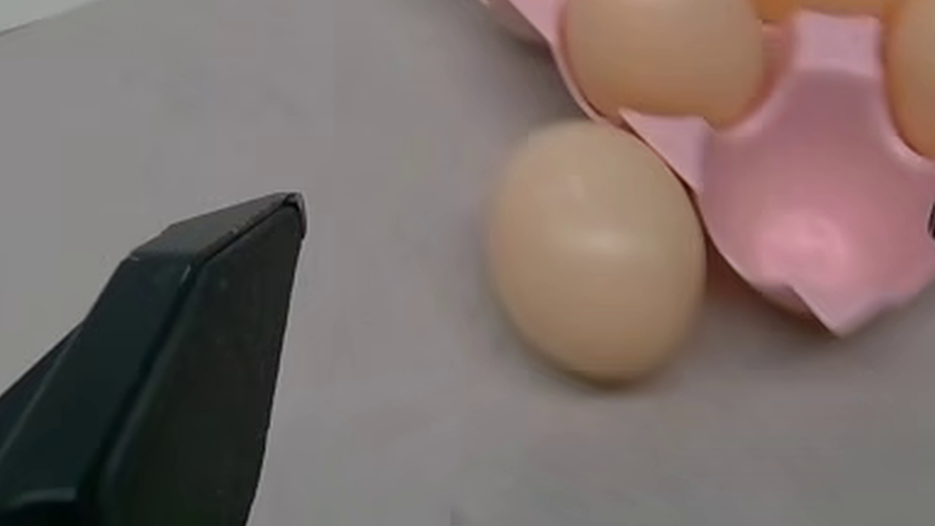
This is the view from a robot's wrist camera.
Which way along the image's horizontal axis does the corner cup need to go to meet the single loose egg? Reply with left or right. left
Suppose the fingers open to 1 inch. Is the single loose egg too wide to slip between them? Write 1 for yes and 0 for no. 1
